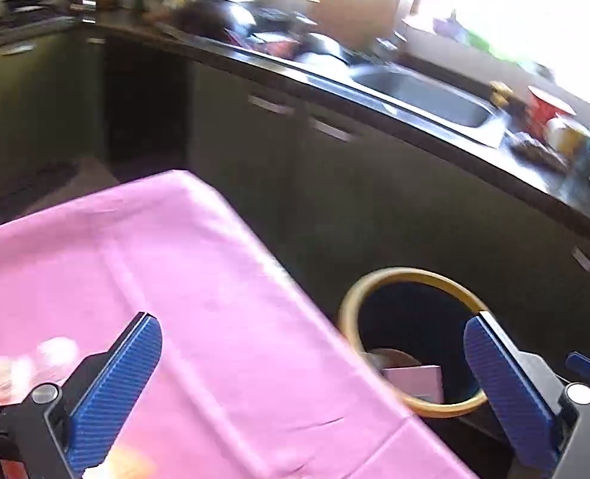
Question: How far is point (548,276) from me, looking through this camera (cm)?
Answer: 61.1 cm

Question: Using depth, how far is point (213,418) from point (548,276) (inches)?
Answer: 26.2 in

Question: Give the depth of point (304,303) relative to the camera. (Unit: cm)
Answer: 39.4 cm

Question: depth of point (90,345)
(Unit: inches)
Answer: 11.9 in

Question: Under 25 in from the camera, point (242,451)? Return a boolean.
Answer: true

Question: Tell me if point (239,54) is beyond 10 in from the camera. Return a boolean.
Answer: true

